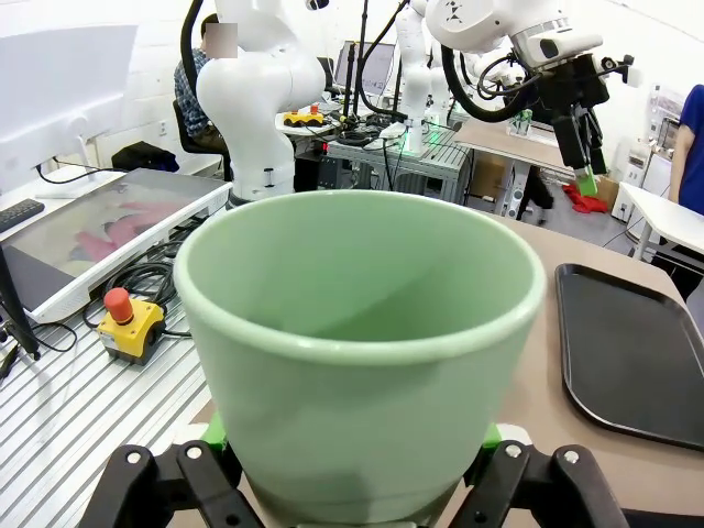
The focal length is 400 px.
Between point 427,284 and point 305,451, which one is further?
point 427,284

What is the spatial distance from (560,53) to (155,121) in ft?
9.81

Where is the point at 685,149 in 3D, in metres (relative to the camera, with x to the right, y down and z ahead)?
(1.434, -0.536, 1.209)

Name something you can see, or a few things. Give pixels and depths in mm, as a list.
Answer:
- tumbler (359, 352): 56 mm

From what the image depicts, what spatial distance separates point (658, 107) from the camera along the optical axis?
3.38 metres

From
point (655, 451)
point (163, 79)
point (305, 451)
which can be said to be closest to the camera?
point (305, 451)

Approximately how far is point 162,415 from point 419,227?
1.533 feet

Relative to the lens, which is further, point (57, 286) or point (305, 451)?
point (57, 286)

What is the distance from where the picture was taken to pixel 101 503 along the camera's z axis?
0.07 m

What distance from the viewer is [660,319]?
0.48m

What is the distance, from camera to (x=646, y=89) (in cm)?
343.5

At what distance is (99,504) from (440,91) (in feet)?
8.26

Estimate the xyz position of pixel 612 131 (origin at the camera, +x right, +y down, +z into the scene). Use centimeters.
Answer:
(310.6, -170.3, 383.1)

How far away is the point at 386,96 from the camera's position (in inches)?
91.30

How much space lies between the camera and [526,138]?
1737mm

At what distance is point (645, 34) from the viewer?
10.196 ft

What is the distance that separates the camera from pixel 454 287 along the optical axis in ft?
0.39

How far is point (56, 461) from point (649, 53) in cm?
559.1
